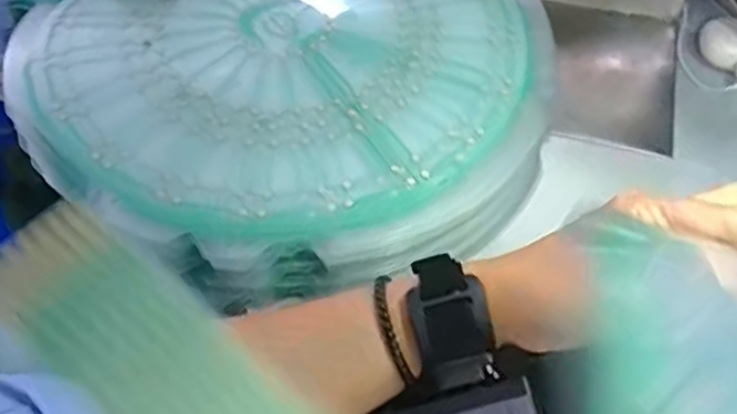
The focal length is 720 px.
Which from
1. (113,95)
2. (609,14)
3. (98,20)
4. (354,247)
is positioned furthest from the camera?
(609,14)

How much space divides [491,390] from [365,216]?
12.9 centimetres

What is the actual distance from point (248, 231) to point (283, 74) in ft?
0.388

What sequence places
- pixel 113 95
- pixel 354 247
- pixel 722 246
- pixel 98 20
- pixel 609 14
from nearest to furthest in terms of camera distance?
pixel 722 246 < pixel 354 247 < pixel 113 95 < pixel 98 20 < pixel 609 14

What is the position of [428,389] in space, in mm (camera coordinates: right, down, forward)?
(27, 84, 340)

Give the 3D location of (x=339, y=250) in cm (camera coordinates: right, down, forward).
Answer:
(-1.7, 2.4, 41.4)

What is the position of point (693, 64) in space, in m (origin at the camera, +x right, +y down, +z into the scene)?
(0.254, -0.112, 0.585)

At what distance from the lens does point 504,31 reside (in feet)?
1.669

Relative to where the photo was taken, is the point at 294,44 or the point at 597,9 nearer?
the point at 294,44

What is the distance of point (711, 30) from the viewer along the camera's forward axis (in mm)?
594

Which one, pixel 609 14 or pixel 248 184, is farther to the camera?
pixel 609 14

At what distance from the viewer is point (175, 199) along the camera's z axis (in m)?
0.410

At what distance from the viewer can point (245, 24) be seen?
0.505m

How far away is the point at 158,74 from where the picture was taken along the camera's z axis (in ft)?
1.547

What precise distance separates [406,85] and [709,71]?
0.263m

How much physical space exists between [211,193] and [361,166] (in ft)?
0.299

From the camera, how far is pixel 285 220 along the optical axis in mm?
411

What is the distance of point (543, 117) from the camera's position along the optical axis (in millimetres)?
472

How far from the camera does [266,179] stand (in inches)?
16.53

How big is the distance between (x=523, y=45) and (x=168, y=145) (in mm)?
248

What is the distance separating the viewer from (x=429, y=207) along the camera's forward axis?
0.433m

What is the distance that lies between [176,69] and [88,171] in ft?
0.298
